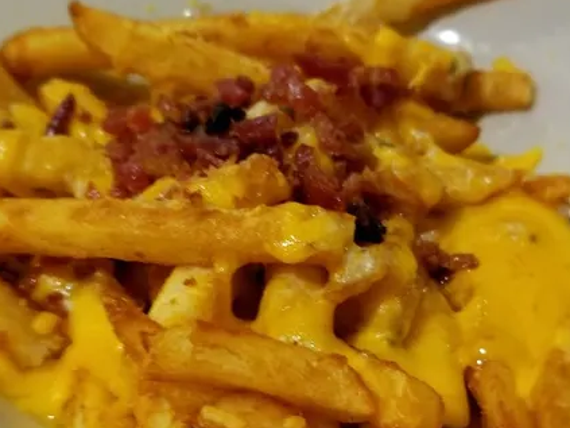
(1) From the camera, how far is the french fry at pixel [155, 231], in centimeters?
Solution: 30.3
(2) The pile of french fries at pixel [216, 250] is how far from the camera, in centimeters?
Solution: 30.3
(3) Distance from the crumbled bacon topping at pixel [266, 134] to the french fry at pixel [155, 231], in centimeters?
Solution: 4.2
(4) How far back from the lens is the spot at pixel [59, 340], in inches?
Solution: 12.9
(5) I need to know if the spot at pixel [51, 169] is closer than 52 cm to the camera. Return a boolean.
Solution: true
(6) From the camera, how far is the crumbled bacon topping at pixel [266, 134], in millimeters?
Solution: 331
